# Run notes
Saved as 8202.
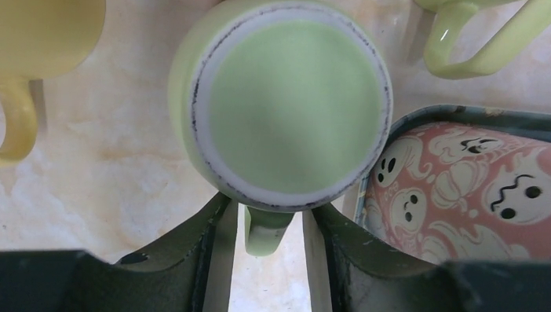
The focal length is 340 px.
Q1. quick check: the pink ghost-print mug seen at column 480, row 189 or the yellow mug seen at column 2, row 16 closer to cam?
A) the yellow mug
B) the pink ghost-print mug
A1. A) the yellow mug

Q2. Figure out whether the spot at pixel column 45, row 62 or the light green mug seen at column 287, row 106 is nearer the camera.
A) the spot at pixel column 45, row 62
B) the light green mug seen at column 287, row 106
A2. B) the light green mug seen at column 287, row 106

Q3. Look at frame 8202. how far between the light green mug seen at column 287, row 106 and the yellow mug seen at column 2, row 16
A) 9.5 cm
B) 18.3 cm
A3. A) 9.5 cm

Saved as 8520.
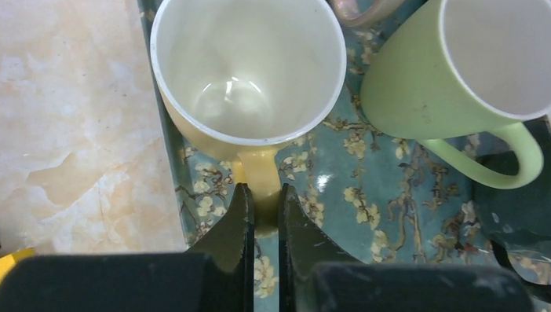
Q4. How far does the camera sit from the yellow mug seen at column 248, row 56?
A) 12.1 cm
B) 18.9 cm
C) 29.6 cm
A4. B) 18.9 cm

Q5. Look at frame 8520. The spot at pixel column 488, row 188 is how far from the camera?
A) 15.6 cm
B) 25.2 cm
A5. B) 25.2 cm

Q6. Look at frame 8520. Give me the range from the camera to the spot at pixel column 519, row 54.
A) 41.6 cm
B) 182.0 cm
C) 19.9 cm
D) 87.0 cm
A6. C) 19.9 cm

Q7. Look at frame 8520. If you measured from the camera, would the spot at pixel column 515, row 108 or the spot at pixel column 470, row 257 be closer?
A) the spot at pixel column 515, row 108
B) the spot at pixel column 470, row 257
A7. A) the spot at pixel column 515, row 108

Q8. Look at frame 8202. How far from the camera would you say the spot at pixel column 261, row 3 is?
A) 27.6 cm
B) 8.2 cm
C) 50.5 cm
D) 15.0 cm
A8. B) 8.2 cm

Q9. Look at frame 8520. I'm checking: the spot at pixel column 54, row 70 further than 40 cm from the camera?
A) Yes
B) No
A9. B) No

